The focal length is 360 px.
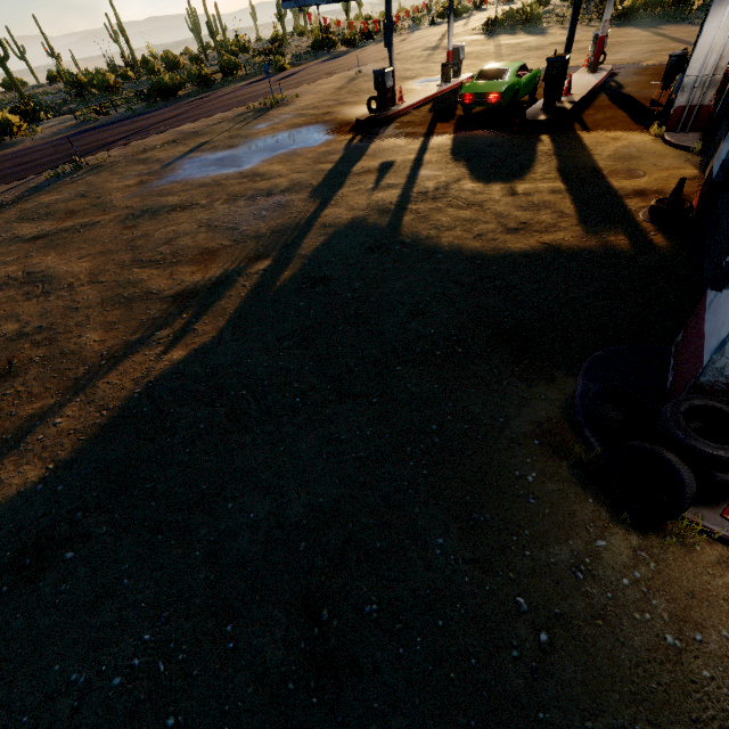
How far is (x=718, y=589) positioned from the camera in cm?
293

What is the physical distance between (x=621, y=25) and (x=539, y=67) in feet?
59.1

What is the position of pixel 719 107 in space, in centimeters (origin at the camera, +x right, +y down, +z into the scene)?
(837, -606, 859)

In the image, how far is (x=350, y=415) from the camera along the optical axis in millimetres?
4773

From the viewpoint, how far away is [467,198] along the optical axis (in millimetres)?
9109

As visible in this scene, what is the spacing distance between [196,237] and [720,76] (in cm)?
1388

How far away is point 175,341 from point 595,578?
664cm

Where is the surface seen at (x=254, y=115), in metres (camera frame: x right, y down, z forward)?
(-6.01, -13.60, 19.92)

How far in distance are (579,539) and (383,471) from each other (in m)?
1.95

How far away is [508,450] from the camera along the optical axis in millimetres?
4062

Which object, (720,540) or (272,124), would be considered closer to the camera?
(720,540)

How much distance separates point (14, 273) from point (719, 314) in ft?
44.1

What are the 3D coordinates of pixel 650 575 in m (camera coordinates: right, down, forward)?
(2.41, 1.77, 3.06)

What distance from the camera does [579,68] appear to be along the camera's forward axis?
20125 millimetres

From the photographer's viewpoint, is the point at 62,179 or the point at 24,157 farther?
the point at 24,157

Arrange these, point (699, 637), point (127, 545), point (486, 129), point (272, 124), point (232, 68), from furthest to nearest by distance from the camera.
point (232, 68) > point (272, 124) > point (486, 129) > point (127, 545) > point (699, 637)

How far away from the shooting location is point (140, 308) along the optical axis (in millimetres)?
7359

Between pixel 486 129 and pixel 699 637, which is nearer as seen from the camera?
pixel 699 637

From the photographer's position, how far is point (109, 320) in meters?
7.16

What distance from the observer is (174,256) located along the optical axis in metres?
8.80

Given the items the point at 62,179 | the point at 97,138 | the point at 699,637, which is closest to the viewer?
the point at 699,637

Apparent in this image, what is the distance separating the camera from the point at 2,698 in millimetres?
3094

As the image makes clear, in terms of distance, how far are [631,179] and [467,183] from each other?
379 centimetres
